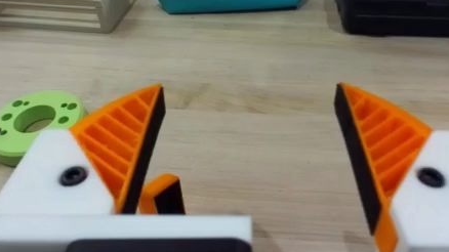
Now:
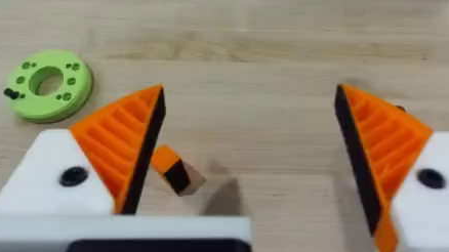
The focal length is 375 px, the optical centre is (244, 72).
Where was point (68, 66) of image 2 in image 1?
[63, 105]
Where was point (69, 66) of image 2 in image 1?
[64, 105]
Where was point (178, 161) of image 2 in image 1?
[175, 183]
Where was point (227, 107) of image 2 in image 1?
[241, 158]
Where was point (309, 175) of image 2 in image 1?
[348, 244]
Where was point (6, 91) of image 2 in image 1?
out of view
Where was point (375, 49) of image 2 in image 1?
[414, 106]
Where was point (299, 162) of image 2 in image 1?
[334, 226]
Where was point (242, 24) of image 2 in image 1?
[261, 78]
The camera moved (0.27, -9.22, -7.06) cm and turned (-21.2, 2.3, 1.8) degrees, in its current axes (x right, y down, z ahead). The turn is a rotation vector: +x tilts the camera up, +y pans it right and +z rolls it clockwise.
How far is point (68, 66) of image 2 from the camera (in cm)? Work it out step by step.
In image 1: (63, 105)
Lens distortion: small
With the camera's turn undone = (63, 105) rotated by (21.2, -2.3, -1.8) degrees = (36, -31)
Parallax in y = -31 − 66 = -97 px
Pixels from centre = -31 − 72 = -103 px
Depth = (focal length × move down − pixels from centre × move ahead) ÷ parallax = (375 × (-9.22) − (-103) × (-7.06)) ÷ (-97) = (-3457.5 − 727.18) ÷ (-97) = -4184.68 ÷ (-97) = 43.1 cm
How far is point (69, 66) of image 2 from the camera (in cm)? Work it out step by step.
In image 1: (64, 105)
Lens distortion: small
With the camera's turn undone = (64, 105) rotated by (21.2, -2.3, -1.8) degrees = (37, -31)
Parallax in y = -31 − 66 = -97 px
Pixels from centre = -31 − 72 = -103 px
Depth = (focal length × move down − pixels from centre × move ahead) ÷ parallax = (375 × (-9.22) − (-103) × (-7.06)) ÷ (-97) = (-3457.5 − 727.18) ÷ (-97) = -4184.68 ÷ (-97) = 43.1 cm
